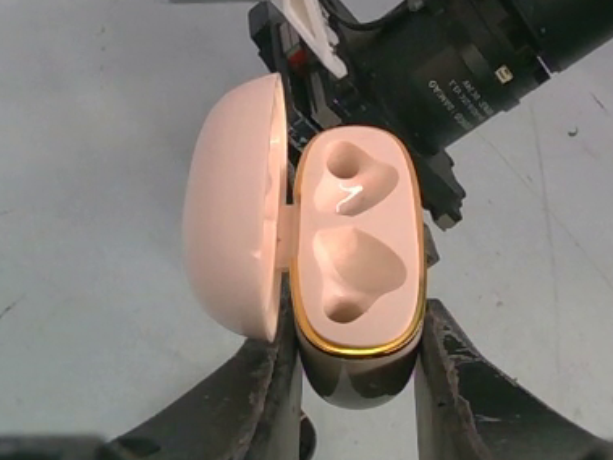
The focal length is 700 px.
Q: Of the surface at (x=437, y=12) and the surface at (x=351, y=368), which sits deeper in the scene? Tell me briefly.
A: The surface at (x=437, y=12) is deeper.
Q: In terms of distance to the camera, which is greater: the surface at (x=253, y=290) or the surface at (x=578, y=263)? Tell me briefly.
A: It would be the surface at (x=578, y=263).
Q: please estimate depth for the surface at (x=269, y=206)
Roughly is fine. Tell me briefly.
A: 0.11m, roughly.
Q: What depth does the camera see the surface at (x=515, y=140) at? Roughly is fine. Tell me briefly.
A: Its depth is about 0.45m.
